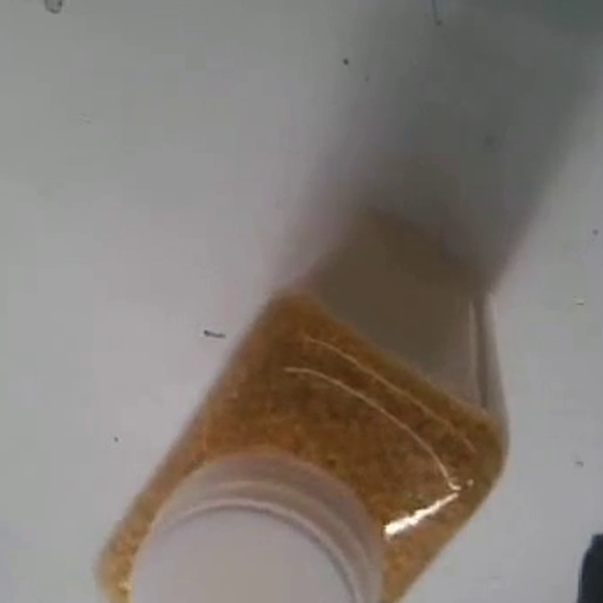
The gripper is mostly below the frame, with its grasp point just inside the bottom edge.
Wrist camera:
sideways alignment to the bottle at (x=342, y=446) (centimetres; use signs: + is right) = 1.3
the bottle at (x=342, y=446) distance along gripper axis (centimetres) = 3.8
